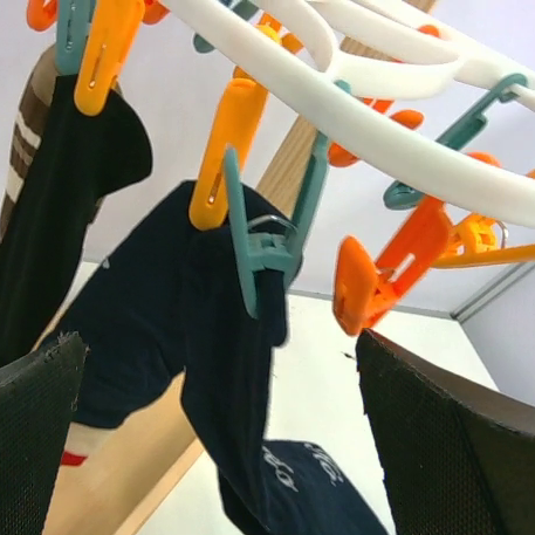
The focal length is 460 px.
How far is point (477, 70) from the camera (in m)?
0.183
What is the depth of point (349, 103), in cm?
11.8
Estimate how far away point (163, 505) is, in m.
0.504
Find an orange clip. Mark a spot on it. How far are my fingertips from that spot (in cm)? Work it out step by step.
Where the fingertips would meet: pixel (215, 340), depth ≈ 14.9 cm
Orange clip: pixel (116, 20), depth ≈ 19.4 cm
Ahead = object depth − fingertip depth = 19.4 − 14.9 = 4.5 cm
Right of the fingertips ≈ -4.3 cm
Down from the fingertips ≈ -13.1 cm
Distance = √(ahead² + right² + down²) = √(4.5² + (-4.3)² + (-13.1)²) = 14.5 cm
